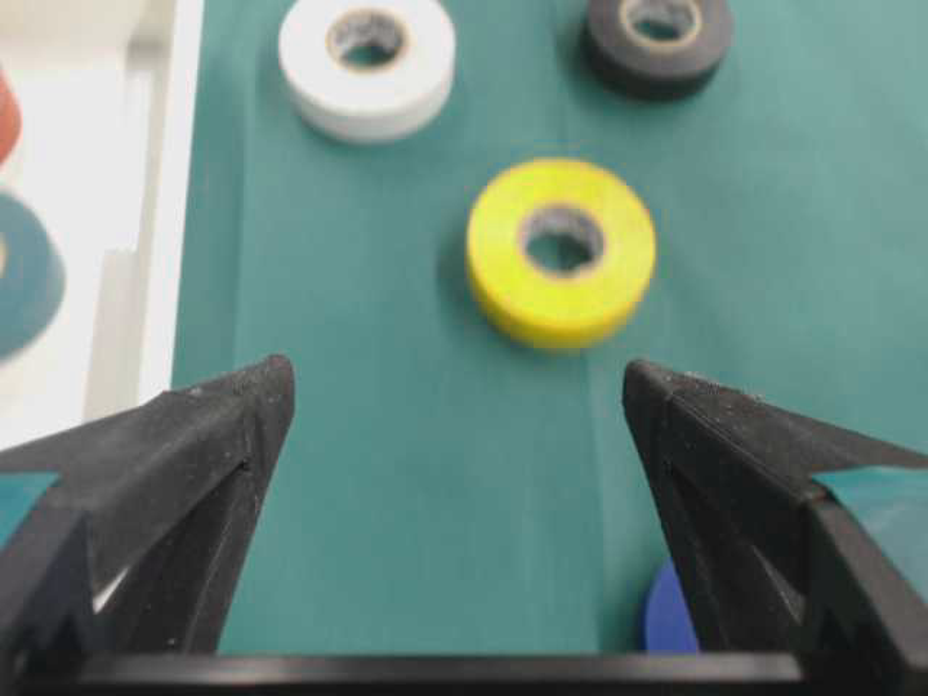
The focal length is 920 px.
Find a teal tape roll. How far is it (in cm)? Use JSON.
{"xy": [31, 264], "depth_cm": 34.2}
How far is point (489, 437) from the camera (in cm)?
34.6
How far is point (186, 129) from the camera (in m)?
0.350
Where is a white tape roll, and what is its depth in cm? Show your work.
Position in the image: (382, 97)
Endpoints: (283, 71), (453, 71)
Span in pixels = 453 − 283 = 170 px
Real span ≈ 7.2 cm
Distance = focal length × real span / span in pixels = 920 × 7.2 / 170 = 39.0 cm
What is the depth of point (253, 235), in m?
0.377
